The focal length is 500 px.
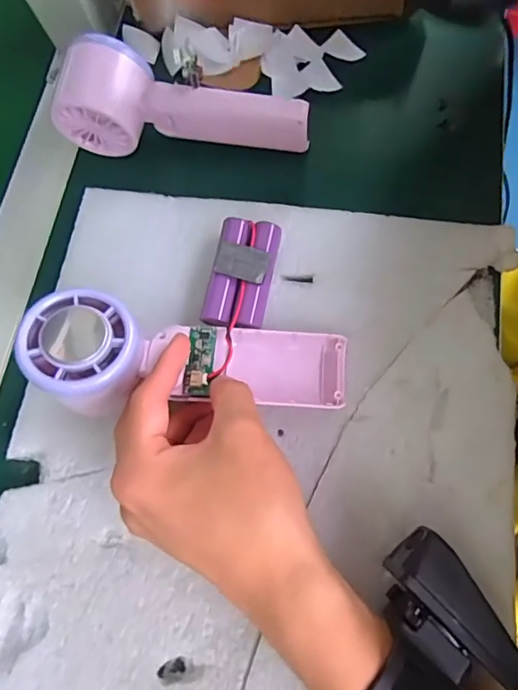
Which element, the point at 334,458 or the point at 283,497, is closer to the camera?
the point at 283,497

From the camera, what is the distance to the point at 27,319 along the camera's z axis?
10.28 inches

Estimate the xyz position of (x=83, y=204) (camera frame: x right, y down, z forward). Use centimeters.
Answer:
(-11.3, -9.3, 34.1)

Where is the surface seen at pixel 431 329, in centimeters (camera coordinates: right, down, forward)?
(10.4, -1.0, 28.8)

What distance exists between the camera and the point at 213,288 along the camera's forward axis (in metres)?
0.293

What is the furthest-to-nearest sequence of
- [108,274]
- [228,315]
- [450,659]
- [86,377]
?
[108,274] > [228,315] > [86,377] > [450,659]

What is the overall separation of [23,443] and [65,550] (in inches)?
2.60

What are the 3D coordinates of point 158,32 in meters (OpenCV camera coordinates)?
(-0.075, -0.239, 0.384)

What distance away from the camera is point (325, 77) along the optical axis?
0.356 metres

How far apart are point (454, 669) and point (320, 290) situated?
0.204m

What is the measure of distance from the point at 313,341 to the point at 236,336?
4.4 cm

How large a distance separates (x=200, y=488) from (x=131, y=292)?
15.3 centimetres

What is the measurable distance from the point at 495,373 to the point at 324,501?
122 millimetres

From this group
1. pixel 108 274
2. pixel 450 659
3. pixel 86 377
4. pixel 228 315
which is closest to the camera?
pixel 450 659

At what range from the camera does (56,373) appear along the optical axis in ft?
0.823

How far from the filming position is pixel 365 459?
0.888 ft

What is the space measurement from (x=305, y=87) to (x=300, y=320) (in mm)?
181

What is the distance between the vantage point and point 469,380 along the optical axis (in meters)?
0.274

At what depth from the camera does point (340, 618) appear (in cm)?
19.1

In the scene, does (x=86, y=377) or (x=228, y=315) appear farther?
(x=228, y=315)

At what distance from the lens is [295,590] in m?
0.195

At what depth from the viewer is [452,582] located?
0.719 feet

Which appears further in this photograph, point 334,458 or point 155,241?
point 155,241
